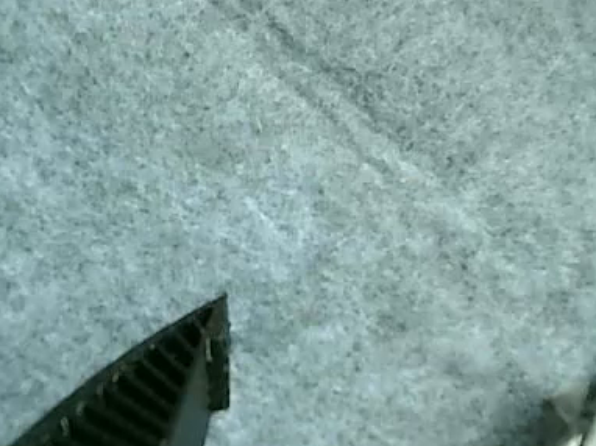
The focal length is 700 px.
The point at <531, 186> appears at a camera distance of 5.1in.
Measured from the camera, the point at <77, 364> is 4.4in away.
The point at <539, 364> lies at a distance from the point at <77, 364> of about 3.1in.
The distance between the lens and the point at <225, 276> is 4.7in.
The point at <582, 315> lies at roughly 5.0in from the camera.
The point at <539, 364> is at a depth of 4.9in.
